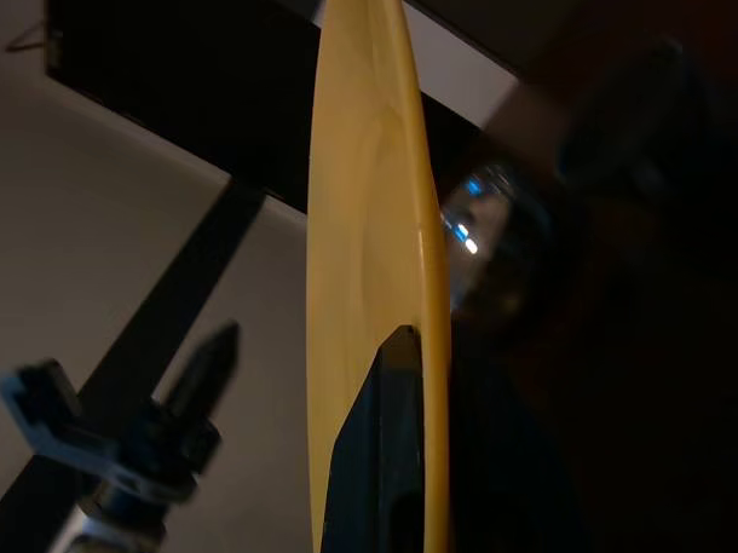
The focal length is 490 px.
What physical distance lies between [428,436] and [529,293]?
14.85 inches

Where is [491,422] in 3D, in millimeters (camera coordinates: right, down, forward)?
(17, 21, 69)

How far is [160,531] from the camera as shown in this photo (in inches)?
12.34

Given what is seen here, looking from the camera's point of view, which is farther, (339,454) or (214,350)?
(214,350)

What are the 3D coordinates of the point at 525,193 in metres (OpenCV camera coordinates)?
(0.138, -0.074, 0.428)

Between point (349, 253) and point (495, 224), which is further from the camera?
point (495, 224)

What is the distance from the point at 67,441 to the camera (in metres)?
0.289

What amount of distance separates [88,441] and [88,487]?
1.55 inches

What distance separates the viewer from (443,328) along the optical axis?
0.233 feet

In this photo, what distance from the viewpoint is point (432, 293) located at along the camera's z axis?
0.071 metres

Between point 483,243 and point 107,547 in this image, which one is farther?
point 483,243

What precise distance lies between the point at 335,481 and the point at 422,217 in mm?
40

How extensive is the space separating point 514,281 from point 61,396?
340 mm

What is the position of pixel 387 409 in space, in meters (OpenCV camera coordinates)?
(0.003, 0.020, 0.074)

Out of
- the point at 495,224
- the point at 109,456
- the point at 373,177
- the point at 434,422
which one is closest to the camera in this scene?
the point at 434,422

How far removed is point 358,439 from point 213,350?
0.898ft

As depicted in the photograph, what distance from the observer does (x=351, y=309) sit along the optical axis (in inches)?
6.96

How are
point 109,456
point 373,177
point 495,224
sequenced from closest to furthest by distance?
1. point 373,177
2. point 109,456
3. point 495,224

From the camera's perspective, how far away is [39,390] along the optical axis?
11.18 inches

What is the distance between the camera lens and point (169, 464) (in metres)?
0.301

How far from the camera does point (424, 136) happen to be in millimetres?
75

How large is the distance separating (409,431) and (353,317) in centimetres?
10.4

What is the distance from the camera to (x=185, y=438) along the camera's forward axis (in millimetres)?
308
